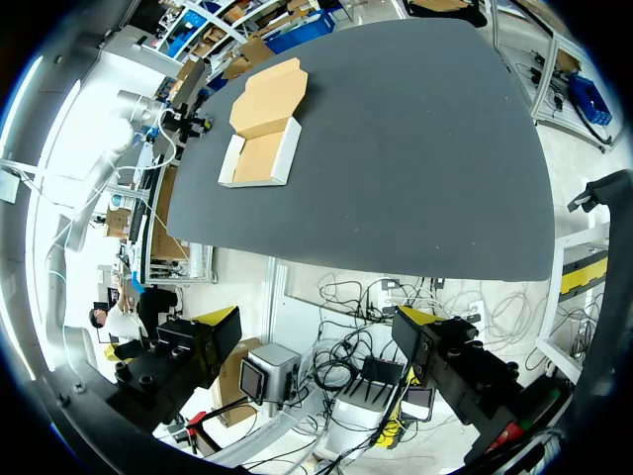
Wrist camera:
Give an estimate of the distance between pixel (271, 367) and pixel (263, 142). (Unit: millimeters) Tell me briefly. ~1002 mm
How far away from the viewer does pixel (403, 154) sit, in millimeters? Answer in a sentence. Its depth is about 292 mm.
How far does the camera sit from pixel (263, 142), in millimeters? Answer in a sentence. I'd estimate 461 mm.
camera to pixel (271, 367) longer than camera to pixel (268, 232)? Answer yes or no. Yes.
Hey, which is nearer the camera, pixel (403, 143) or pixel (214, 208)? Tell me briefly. Closer: pixel (403, 143)
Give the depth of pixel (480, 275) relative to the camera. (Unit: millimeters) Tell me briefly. About 219 mm.
